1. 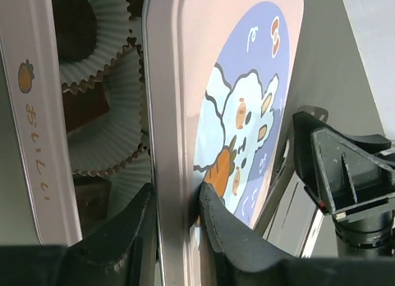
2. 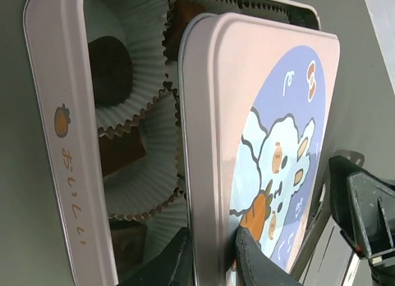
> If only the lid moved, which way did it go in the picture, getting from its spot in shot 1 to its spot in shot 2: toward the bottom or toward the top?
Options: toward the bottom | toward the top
toward the bottom
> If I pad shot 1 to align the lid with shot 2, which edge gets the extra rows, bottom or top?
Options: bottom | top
top
